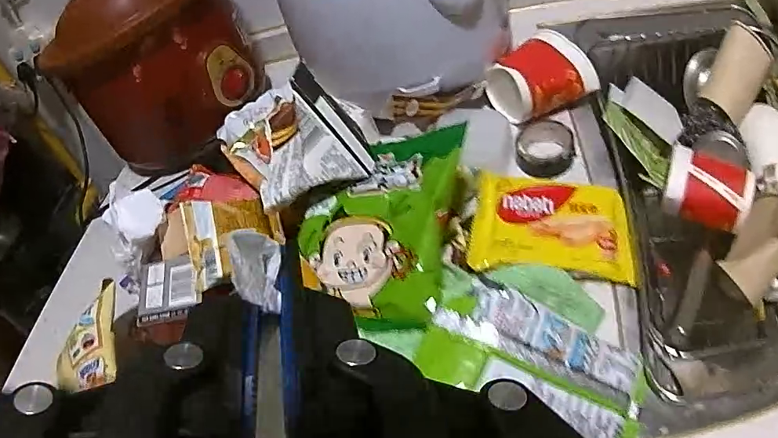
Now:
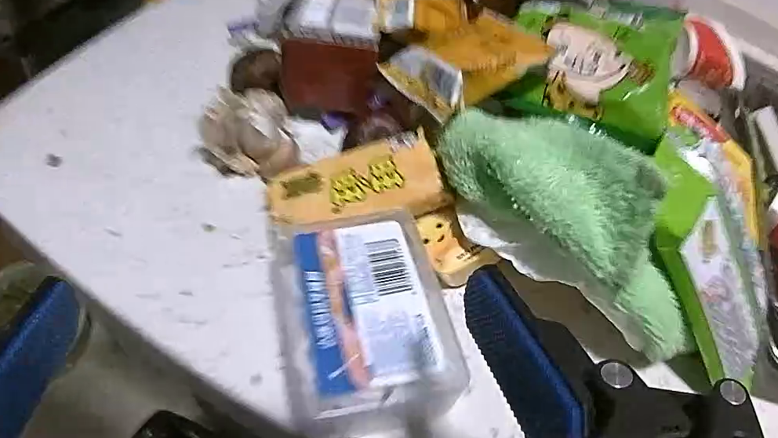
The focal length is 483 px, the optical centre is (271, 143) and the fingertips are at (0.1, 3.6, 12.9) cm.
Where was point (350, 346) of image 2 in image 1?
out of view
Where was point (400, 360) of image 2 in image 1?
out of view
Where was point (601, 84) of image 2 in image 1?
[371, 289]
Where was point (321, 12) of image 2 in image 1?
[158, 287]
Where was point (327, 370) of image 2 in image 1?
out of view
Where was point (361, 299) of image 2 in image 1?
out of view
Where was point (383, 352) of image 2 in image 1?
out of view
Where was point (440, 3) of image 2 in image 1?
[243, 233]
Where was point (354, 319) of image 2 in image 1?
out of view
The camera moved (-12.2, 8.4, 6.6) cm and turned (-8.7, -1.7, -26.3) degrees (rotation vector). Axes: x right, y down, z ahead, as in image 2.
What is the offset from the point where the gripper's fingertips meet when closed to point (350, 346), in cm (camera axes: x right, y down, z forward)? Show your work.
In image 1: out of view, so can't triangulate
Depth by eye: about 15.3 cm
Right of the camera: about 2.7 cm
Down from the camera: about 6.9 cm
From the fingertips = (right, down, depth) - fingertips = (2.7, 6.9, 15.3) - (0.1, 3.6, 12.9) = (2.6, 3.3, 2.4) cm
Would closing now pinch that exact spot? no
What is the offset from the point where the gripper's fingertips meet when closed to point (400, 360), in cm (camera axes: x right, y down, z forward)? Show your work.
In image 1: out of view, so can't triangulate
Depth by eye: about 14.7 cm
Right of the camera: about 4.4 cm
Down from the camera: about 7.3 cm
From the fingertips = (right, down, depth) - fingertips = (4.4, 7.3, 14.7) - (0.1, 3.6, 12.9) = (4.3, 3.7, 1.8) cm
Would closing now pinch that exact spot? no
